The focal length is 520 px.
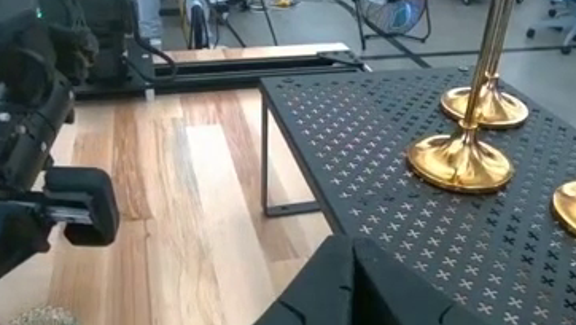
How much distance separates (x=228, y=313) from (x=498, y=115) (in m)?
0.248

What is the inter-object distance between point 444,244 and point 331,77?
219 mm

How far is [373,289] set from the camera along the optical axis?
82mm

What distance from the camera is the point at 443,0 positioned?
14.321ft

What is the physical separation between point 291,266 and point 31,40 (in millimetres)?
260

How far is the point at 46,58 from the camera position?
0.375 meters

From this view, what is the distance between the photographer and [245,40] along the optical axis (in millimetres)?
3377

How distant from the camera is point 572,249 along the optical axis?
0.848 ft

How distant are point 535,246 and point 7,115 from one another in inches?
13.00

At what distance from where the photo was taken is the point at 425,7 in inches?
141.44

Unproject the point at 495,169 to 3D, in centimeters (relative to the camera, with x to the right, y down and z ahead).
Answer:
(12.4, 0.4, 30.8)

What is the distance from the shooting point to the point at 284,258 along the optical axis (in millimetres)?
447

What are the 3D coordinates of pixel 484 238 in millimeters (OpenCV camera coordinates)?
(101, 39, 264)

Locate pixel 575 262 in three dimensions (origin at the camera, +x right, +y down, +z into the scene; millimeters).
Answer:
(141, 49, 250)

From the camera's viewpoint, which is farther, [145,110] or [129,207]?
[145,110]

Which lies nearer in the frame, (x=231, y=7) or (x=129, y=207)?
(x=129, y=207)

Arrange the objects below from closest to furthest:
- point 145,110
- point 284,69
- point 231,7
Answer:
point 145,110 → point 284,69 → point 231,7

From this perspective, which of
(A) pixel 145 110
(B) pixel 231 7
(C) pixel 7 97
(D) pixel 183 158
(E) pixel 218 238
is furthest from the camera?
(B) pixel 231 7

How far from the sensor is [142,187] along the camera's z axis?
0.533 m

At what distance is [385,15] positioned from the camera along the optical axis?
3528 millimetres

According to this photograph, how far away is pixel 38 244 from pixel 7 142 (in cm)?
7.1

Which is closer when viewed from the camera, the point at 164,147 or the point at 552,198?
the point at 552,198

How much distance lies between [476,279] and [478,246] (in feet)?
0.088
